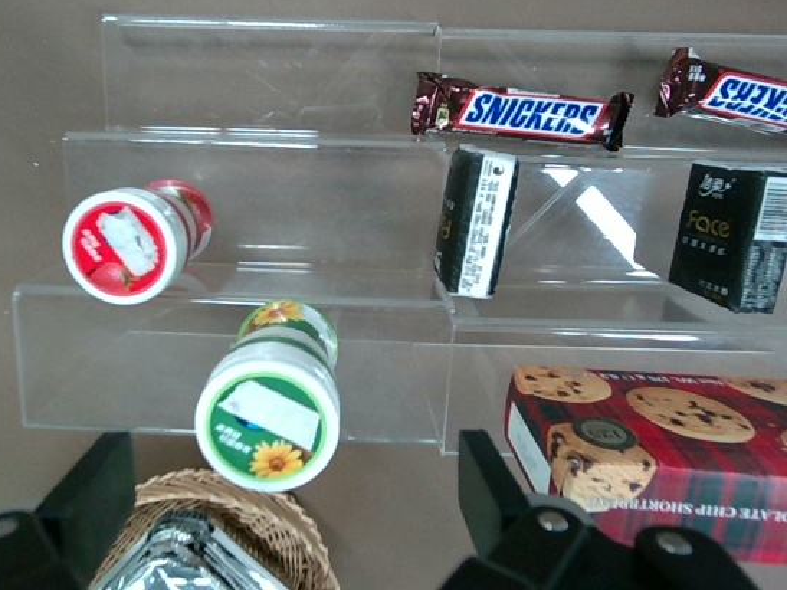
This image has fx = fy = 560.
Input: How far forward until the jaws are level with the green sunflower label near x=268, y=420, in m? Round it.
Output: approximately 0.05 m
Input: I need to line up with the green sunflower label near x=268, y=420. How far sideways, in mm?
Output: left: 15 mm
